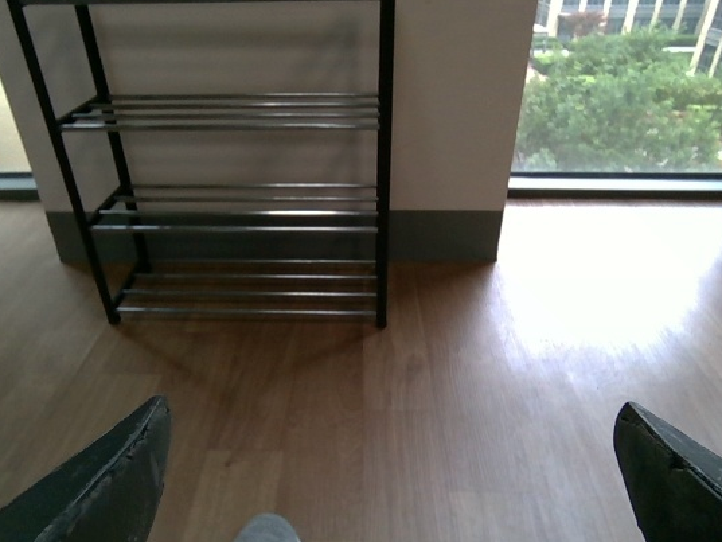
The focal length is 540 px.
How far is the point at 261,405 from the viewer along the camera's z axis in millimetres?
766

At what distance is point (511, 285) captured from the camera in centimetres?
106.2

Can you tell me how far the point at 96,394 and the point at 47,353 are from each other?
0.150m

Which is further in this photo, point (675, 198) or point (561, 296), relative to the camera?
point (675, 198)

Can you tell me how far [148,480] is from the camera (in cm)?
8.6

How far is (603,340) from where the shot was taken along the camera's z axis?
91.3 centimetres

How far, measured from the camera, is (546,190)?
148.0 centimetres

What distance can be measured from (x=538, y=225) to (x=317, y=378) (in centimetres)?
74.7

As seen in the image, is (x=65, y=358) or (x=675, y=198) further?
(x=675, y=198)

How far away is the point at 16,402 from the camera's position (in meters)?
0.758

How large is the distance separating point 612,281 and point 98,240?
1072 mm

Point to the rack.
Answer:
(244, 214)

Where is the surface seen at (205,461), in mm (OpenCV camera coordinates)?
(-203, 249, 681)

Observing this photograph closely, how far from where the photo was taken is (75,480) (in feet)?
0.235

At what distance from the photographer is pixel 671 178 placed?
1.537 m

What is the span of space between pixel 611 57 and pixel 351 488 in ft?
4.132

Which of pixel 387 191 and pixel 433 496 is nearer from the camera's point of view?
pixel 433 496

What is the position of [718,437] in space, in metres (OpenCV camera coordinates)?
(0.493, 0.230, 0.731)
